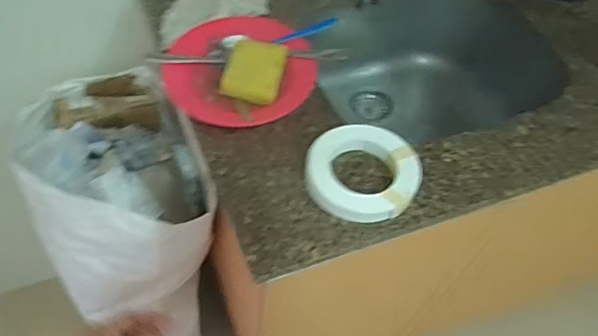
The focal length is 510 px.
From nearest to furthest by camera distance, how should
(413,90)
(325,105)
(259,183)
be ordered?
(259,183) < (325,105) < (413,90)

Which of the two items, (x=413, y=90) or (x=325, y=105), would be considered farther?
(x=413, y=90)

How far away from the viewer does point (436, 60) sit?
40.95 inches

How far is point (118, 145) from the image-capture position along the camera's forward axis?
2.739ft

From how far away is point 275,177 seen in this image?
0.675m

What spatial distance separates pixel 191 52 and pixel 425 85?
494 mm

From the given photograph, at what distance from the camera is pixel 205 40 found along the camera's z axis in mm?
757

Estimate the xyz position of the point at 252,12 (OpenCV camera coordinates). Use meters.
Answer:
(-0.079, -0.241, 0.817)

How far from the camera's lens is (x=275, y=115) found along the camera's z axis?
0.710 metres

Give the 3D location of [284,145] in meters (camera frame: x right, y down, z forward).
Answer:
(-0.023, -0.030, 0.701)

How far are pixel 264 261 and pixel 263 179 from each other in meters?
0.117

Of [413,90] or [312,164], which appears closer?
[312,164]

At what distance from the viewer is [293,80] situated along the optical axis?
0.726 m

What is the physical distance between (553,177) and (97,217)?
64.5 centimetres

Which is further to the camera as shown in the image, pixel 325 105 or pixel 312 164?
pixel 325 105

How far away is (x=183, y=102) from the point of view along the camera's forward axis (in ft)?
2.318

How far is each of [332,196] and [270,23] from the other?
315 millimetres

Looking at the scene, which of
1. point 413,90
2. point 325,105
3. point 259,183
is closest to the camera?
point 259,183

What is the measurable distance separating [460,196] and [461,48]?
0.461 m

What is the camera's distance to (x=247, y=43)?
0.750 metres

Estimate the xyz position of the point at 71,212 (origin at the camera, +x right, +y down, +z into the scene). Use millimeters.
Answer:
(-351, 68, 738)

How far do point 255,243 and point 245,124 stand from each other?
177mm

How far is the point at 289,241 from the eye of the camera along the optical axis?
0.618 meters
